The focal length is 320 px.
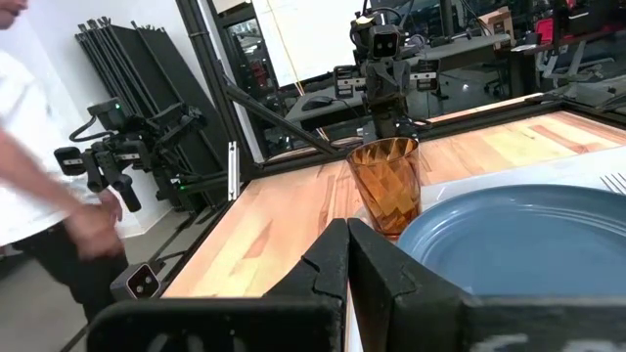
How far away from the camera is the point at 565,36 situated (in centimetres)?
189.8

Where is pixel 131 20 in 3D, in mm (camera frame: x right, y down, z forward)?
(-1695, -1410, 2845)

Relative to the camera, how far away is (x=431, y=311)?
46 millimetres

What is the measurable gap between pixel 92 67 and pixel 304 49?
1.797 metres

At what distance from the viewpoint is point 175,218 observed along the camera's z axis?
9.739ft

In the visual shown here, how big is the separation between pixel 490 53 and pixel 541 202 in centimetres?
83.4

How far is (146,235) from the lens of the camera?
2.763m

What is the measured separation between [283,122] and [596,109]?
61.8cm

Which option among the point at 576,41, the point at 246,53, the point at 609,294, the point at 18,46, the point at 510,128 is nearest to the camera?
the point at 609,294

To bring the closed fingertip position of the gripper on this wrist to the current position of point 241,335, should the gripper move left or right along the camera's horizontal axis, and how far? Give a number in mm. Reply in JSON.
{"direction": "left", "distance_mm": 19}

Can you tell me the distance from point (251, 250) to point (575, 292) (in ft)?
1.263

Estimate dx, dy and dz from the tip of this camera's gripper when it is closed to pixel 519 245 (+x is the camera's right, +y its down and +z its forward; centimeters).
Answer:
(19.8, 5.4, 21.8)

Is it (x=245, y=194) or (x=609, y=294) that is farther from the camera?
(x=245, y=194)

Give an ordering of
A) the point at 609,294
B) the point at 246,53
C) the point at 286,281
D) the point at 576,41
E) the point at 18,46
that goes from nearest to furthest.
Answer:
the point at 286,281 → the point at 609,294 → the point at 576,41 → the point at 18,46 → the point at 246,53

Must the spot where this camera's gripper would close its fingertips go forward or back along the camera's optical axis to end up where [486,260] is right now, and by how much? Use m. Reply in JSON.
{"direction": "forward", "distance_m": 0.212}

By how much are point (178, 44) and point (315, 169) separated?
3.099 m

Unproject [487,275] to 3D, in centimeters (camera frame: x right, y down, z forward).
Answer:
(16.1, 9.5, 30.3)

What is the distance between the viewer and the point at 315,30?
2974 mm

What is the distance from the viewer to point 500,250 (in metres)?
0.329

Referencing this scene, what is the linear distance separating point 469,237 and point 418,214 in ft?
0.225

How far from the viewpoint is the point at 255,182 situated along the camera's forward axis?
0.787 metres

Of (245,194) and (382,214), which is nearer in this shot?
(382,214)

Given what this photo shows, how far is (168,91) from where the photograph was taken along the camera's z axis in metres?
2.806

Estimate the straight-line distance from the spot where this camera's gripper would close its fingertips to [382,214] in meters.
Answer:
0.301

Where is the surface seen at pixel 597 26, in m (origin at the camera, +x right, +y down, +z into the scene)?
(1.631, -0.877, 1.854)

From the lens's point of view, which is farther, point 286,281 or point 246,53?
point 246,53

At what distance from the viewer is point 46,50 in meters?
2.251
